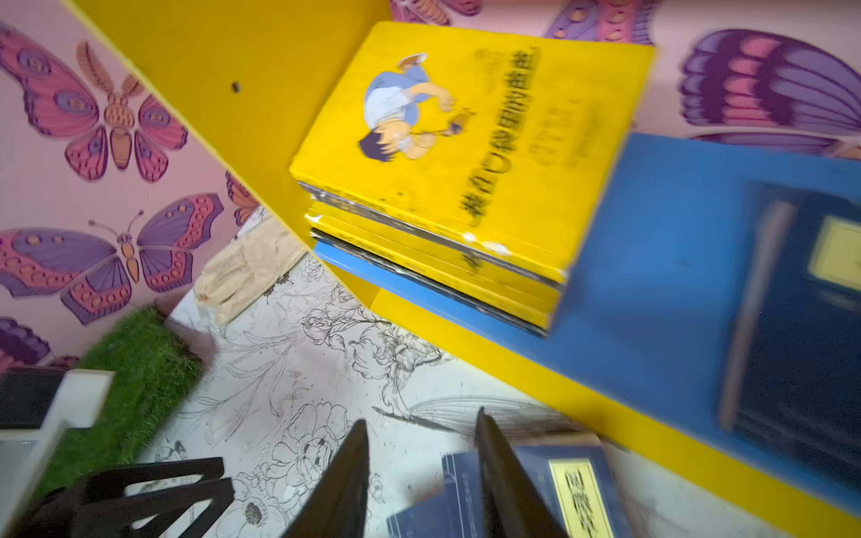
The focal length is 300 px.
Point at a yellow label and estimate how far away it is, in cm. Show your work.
Position in the image: (572, 467)
Endpoints: (560, 505), (600, 493)
Size in the image = √((600 − 560)² + (505 − 493)²) = 42 px
Actual size ≈ 3.1 cm
Depth = focal length × actual size / size in the image = 300 × 3.1 / 42 = 22.1 cm
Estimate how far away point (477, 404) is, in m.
0.319
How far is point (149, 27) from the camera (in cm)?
14.9
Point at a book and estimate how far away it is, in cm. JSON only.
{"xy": [467, 133], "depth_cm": 19.6}
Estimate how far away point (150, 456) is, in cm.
38.7
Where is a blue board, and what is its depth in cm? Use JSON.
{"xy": [638, 340], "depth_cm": 18.2}
